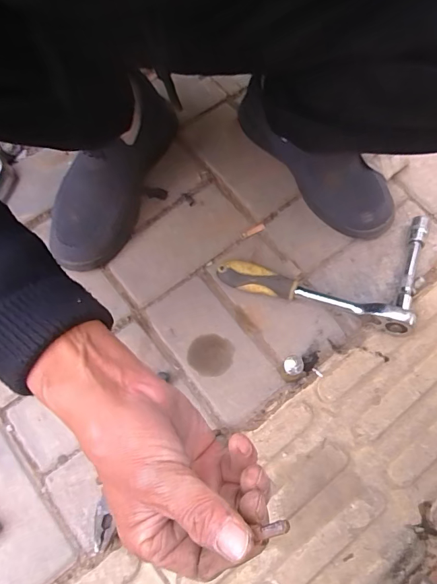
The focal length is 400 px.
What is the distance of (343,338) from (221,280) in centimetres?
18.1

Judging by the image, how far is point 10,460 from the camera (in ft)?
1.592

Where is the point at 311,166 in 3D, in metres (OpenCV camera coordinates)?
(0.125, -0.159, 0.530)

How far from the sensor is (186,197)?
1.980 feet

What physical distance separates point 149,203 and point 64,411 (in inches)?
16.42

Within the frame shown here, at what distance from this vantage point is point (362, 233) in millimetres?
528

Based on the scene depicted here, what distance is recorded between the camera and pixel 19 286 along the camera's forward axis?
0.909ft

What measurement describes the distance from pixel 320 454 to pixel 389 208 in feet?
1.081

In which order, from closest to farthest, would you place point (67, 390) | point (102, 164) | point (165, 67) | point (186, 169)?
1. point (67, 390)
2. point (165, 67)
3. point (102, 164)
4. point (186, 169)

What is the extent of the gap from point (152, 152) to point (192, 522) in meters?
0.497

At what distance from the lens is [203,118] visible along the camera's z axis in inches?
25.72

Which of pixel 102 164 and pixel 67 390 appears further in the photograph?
pixel 102 164

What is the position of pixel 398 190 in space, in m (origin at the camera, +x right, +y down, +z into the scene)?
(0.264, -0.145, 0.570)

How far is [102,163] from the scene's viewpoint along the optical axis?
1.790 ft

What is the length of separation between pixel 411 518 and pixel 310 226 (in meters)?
0.393

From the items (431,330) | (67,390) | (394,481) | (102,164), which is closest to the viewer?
(67,390)

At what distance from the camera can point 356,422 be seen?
0.452 metres

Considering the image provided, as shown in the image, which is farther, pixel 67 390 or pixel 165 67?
pixel 165 67

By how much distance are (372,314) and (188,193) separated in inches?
12.35

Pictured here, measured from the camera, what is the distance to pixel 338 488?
1.391ft

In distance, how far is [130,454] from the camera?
21.2cm

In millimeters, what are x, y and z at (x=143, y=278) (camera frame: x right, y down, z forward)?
(-96, -14, 560)
